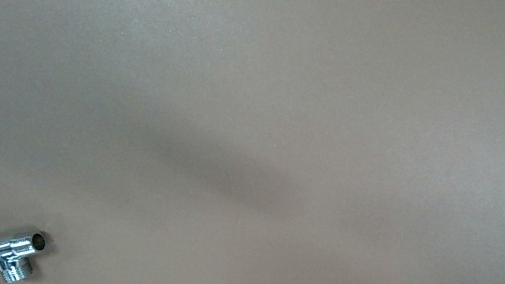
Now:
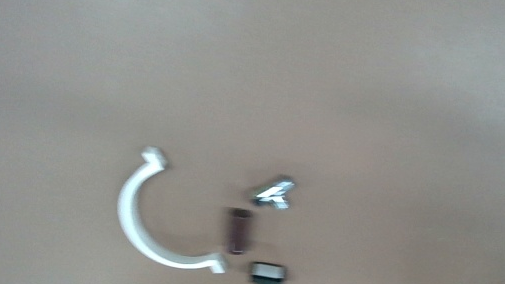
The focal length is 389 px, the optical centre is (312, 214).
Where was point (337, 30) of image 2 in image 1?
[156, 22]
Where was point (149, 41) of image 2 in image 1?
out of view
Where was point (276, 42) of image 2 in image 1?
[54, 12]
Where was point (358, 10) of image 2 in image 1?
[194, 0]
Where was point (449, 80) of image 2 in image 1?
[324, 152]
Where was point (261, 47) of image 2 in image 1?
[27, 12]
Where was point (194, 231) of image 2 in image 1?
out of view
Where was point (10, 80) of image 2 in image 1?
out of view
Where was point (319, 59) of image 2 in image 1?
[120, 59]
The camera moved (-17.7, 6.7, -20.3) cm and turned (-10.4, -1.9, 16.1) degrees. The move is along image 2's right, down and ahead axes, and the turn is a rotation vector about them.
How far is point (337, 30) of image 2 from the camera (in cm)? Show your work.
In image 1: (156, 22)
Lens distortion: small
Without the rotation = (156, 22) rotated by (10.4, 1.9, -16.1) degrees = (94, -14)
Shift in x = 94 - 337 = -243 px
Pixels from centre = 94 - 312 = -218 px
Depth = (focal length * move right - pixels from centre * move ahead) / shift = (389 * (-17.7) - (-218) * (-20.3)) / (-243) = (-6885.3 - 4425.4) / (-243) = -11310.7 / (-243) = 46.5 cm
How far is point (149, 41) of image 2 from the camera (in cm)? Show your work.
In image 1: out of view, so can't triangulate
Depth by eye ≈ 45.7 cm
